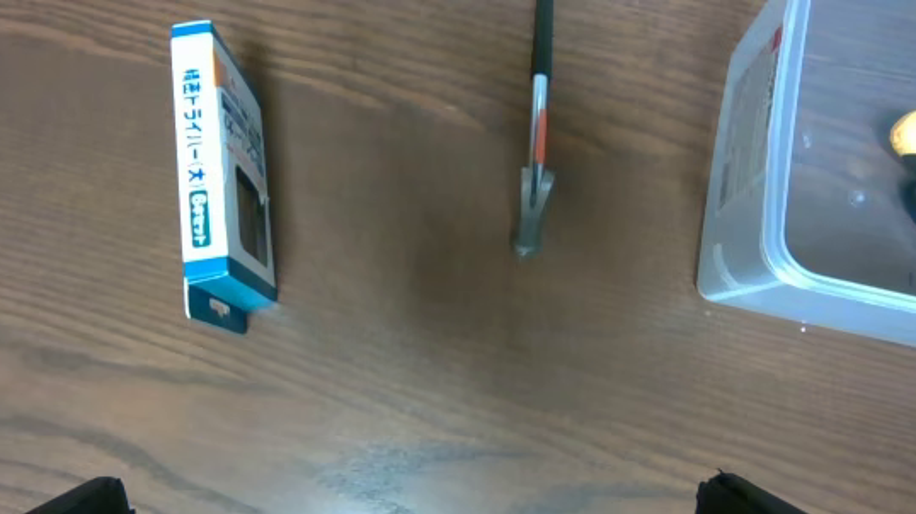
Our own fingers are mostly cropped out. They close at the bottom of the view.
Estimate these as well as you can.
how far from the blue-and-white box at pixel (218, 108) are the gripper tips right now
[inches] Answer in JSON.
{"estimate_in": 9.2}
